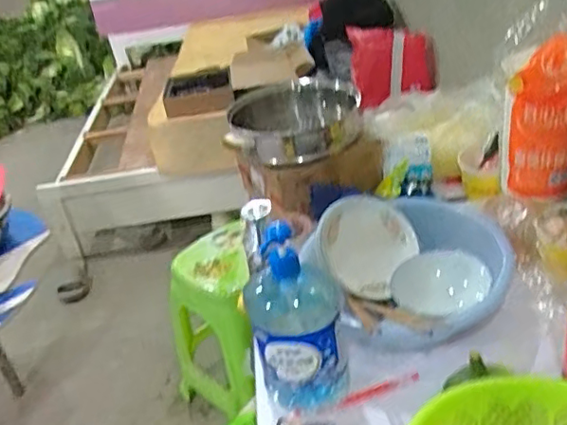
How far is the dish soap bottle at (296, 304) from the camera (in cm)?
77.1
